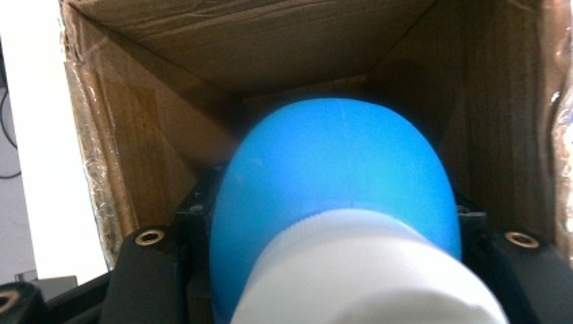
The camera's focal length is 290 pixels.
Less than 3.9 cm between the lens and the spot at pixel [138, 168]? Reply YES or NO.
NO

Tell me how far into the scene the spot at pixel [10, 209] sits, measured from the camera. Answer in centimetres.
97.2 cm

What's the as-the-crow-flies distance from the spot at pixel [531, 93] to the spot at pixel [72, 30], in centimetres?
9.8 cm

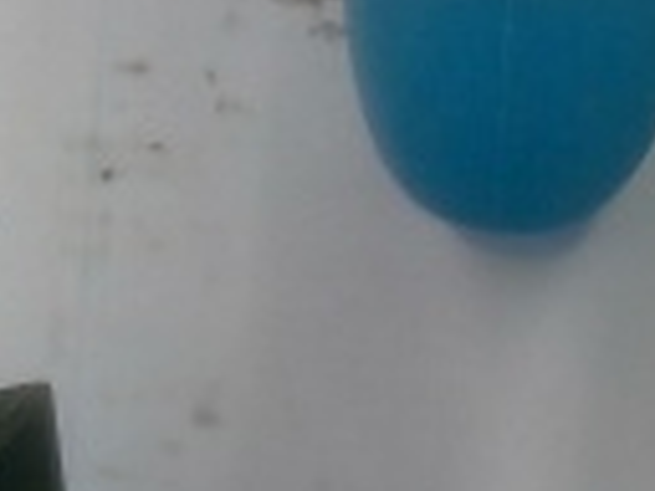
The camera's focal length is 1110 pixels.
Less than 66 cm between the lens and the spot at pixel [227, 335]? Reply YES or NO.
YES

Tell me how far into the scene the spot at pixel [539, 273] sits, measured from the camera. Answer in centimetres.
31.1 cm

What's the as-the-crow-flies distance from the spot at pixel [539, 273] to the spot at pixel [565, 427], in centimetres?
4.4 cm

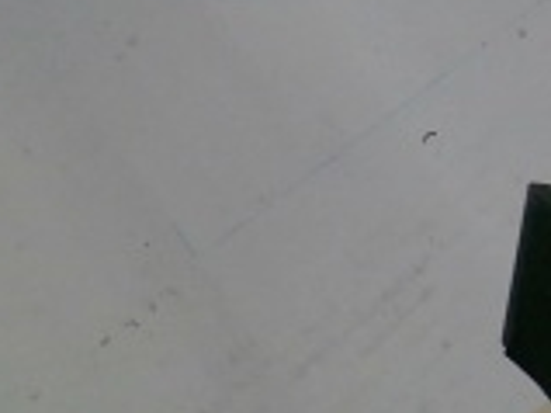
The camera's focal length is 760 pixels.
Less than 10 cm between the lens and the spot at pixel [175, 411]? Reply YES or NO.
NO

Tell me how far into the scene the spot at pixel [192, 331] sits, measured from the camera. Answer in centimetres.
27.5 cm

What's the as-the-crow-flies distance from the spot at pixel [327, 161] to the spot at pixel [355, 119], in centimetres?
2.0 cm

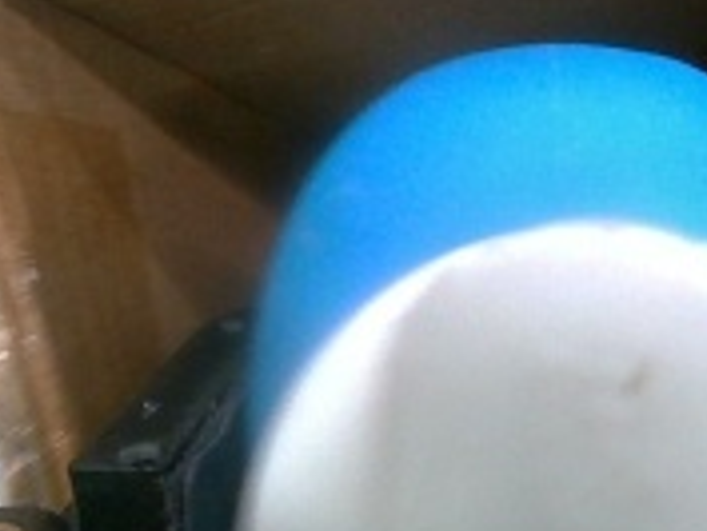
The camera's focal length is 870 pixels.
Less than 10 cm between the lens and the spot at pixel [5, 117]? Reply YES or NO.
YES

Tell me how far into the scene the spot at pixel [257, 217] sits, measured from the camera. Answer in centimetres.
12.6 cm

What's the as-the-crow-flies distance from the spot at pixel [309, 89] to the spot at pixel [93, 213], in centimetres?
4.8 cm

